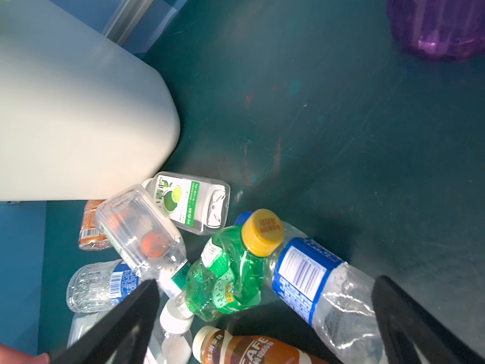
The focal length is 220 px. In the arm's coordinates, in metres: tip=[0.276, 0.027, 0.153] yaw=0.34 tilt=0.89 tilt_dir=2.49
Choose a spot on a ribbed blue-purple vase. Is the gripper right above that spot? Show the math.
Ribbed blue-purple vase: pixel (449, 22)
Going straight down, the gripper lands at: (326, 259)
Error right in the image ≈ 0.098 m
Error up in the image ≈ 0.148 m
Image right, in the arm's axes = (cos(yaw), sin(yaw)) = (cos(0.34), sin(0.34)) = (0.943, 0.333)
Image up, in the arm's axes = (-sin(yaw), cos(yaw)) = (-0.333, 0.943)
Move = error right * image right + error up * image up = 0.098 * (0.943, 0.333) + 0.148 * (-0.333, 0.943) = (0.043, 0.172) m
Goal = tip + move = (0.276, 0.027) + (0.043, 0.172) = (0.319, 0.199) m
Distance to move = sqrt(0.043^2 + 0.172^2) = 0.177 m
Lined up (within 0.02 m)? 0.177 >= 0.02, so no
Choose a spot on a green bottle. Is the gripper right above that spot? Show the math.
Green bottle: pixel (224, 278)
Going straight down, the gripper lands at: (326, 259)
Error right in the image ≈ -0.092 m
Error up in the image ≈ -0.020 m
Image right, in the arm's axes = (cos(yaw), sin(yaw)) = (cos(0.34), sin(0.34)) = (0.943, 0.333)
Image up, in the arm's axes = (-sin(yaw), cos(yaw)) = (-0.333, 0.943)
Move = error right * image right + error up * image up = -0.092 * (0.943, 0.333) + (-0.020) * (-0.333, 0.943) = (-0.080, -0.049) m
Goal = tip + move = (0.276, 0.027) + (-0.080, -0.049) = (0.196, -0.022) m
Distance to move = sqrt((-0.080)^2 + (-0.049)^2) = 0.094 m
Lined up (within 0.02 m)? 0.094 >= 0.02, so no
